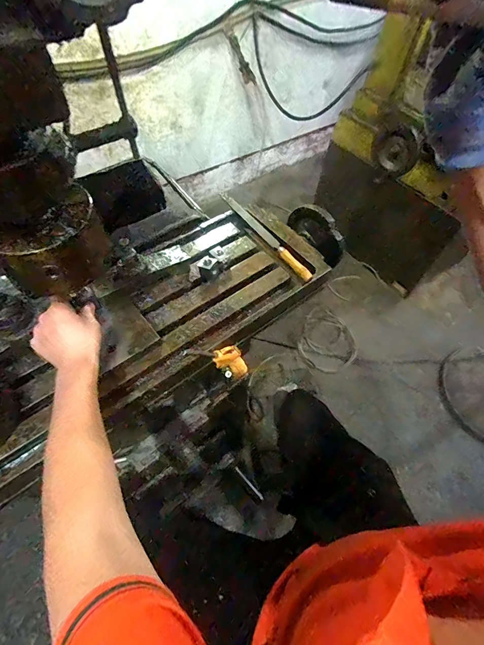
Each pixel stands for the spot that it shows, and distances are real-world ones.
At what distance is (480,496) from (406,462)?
26.8 cm

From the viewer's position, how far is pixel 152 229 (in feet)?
1.984

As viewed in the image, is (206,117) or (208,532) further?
(206,117)

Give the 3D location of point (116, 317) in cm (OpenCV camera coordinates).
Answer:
(-19.3, -0.7, 50.2)

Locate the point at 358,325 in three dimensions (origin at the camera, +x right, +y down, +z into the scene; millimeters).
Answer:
(568, 14, 1592)

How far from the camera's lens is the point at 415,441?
4.368ft

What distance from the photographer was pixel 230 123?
180.8cm

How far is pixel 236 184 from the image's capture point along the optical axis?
2115 millimetres

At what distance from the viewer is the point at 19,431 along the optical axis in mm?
423

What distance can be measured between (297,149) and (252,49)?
0.824m

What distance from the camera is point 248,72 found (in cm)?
153.8

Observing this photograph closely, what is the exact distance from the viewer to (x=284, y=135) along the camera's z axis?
2079 millimetres

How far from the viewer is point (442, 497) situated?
1.200m

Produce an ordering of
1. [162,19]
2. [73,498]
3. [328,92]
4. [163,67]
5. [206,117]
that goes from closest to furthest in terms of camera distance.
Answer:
[73,498] < [162,19] < [163,67] < [206,117] < [328,92]

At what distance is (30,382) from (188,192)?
171.6cm

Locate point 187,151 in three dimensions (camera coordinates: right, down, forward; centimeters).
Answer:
(-29.7, -93.3, 177.7)

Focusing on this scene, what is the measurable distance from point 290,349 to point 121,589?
131.3 cm

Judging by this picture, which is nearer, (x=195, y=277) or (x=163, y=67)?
(x=195, y=277)

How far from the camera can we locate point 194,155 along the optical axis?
181.5 cm

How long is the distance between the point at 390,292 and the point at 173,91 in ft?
4.739

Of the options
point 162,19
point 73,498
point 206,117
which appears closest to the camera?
point 73,498

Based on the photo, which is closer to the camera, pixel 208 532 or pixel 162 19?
pixel 208 532

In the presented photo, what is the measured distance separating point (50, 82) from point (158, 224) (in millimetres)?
305
